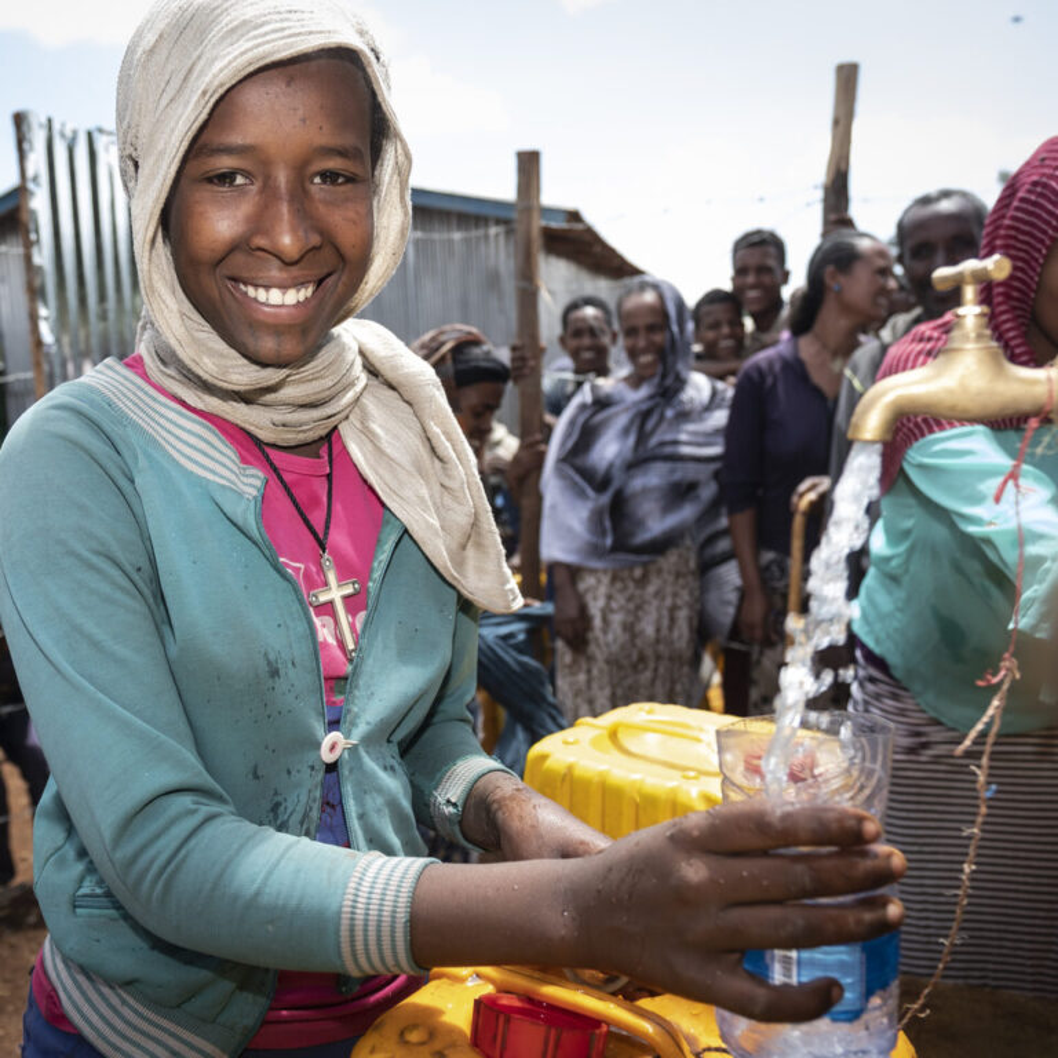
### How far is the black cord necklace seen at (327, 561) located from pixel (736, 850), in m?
0.398 meters.

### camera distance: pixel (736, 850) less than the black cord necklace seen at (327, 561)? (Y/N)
Y.

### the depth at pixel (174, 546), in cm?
96.2 centimeters.

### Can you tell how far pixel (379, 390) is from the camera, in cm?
117.9 centimeters.

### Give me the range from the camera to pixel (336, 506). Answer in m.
1.094 meters.

